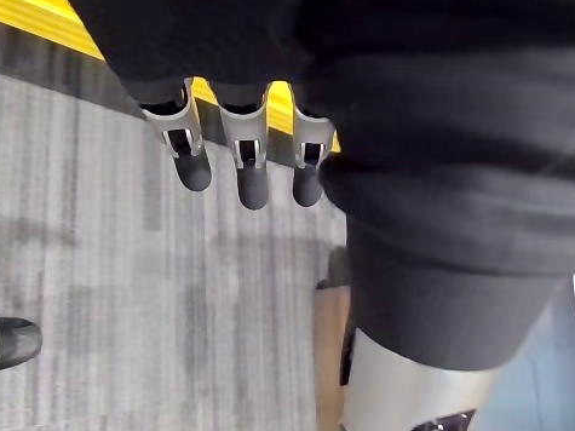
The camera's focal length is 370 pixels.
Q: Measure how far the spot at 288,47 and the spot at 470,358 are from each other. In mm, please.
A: 65 mm
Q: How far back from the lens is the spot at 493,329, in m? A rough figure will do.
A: 0.06 m.
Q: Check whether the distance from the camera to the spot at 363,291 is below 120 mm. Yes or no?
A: Yes
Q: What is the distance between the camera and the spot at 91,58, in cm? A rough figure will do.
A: 63 cm.
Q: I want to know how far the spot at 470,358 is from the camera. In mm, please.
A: It's roughly 64 mm from the lens.
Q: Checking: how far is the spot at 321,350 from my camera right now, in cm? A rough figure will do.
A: Roughly 75 cm.
